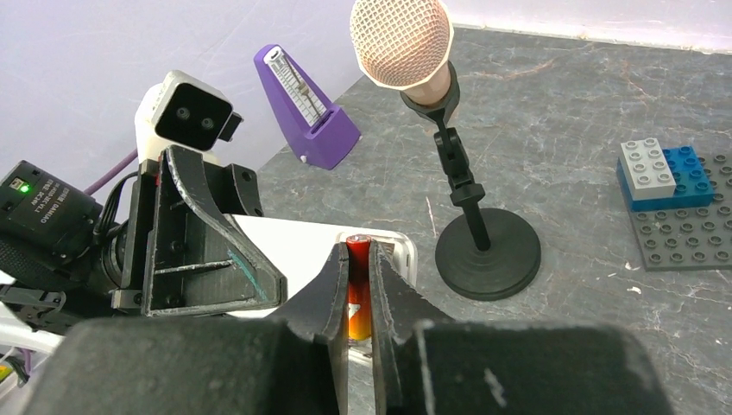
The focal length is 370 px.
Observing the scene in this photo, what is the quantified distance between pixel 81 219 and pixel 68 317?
0.283 feet

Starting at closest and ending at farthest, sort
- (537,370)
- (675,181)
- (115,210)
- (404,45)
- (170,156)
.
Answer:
(537,370), (404,45), (170,156), (115,210), (675,181)

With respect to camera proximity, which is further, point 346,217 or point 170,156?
point 346,217

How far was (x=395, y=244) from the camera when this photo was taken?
147mm

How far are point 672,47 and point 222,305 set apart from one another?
2.146 ft

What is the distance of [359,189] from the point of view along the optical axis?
575 mm

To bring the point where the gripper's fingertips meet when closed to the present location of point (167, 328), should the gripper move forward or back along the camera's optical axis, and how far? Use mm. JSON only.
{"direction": "back", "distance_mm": 116}

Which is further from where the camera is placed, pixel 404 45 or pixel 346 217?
pixel 346 217

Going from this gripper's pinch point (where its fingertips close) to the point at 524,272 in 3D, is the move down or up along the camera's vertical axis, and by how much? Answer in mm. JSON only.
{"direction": "down", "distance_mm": 49}

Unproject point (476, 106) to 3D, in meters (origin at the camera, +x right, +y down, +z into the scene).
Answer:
(0.178, -0.159, 0.586)

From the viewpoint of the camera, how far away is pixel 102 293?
0.907ft

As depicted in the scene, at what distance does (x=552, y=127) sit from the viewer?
503 millimetres

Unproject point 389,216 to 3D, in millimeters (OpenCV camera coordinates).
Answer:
(35, 12, 519)

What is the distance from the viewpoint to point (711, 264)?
0.328 metres

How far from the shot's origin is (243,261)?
18.3 cm

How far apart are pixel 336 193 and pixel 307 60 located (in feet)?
1.034

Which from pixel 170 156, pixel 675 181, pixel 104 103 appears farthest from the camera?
pixel 104 103

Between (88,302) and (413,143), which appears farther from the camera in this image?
(413,143)

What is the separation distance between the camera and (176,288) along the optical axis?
0.202 metres

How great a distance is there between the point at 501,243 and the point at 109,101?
1.990 ft

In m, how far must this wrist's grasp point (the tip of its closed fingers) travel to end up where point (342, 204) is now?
0.423

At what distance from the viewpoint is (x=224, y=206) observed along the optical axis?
239mm

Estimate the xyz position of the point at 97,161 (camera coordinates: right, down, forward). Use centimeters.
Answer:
(-43.0, -7.5, 59.5)

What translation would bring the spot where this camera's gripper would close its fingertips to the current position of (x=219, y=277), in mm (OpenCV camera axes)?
(-73, 18, 42)

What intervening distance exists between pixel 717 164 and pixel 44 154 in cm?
85.8

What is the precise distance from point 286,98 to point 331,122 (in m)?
0.081

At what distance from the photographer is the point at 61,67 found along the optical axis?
1.724ft
